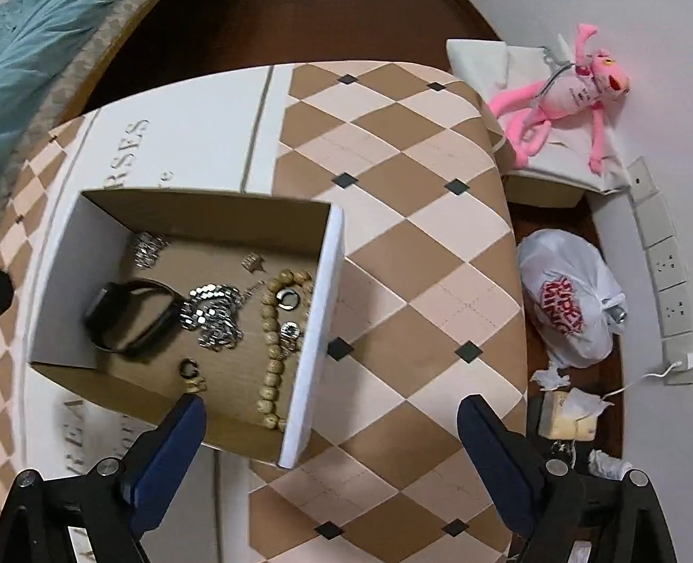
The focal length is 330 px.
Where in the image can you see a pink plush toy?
(564,98)

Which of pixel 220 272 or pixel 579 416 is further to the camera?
pixel 579 416

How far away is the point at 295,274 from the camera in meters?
0.211

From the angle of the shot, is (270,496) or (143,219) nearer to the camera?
(270,496)

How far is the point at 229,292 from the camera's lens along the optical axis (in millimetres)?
208

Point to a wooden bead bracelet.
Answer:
(275,339)

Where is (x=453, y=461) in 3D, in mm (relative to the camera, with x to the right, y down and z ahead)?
(69, 111, 178)

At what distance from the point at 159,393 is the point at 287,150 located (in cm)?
20.4

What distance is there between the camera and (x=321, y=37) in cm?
94.4

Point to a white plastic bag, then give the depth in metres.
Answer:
[566, 306], 0.467 metres

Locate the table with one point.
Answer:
[387,167]

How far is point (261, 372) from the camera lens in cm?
19.4

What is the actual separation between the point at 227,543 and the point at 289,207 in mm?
219

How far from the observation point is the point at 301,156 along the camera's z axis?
0.242 metres

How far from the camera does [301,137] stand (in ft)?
0.812

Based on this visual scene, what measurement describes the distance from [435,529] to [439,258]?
18.2 centimetres

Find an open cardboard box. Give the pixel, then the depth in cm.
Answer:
(318, 328), 13.3 cm

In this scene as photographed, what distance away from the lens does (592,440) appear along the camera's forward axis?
496 millimetres

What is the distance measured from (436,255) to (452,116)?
137 mm

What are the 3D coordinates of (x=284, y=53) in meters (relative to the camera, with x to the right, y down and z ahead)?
(-0.198, -0.781, 0.916)

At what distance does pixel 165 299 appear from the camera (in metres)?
0.209

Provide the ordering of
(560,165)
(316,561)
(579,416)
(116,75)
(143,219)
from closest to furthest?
1. (316,561)
2. (143,219)
3. (579,416)
4. (560,165)
5. (116,75)

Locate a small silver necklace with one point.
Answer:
[147, 249]
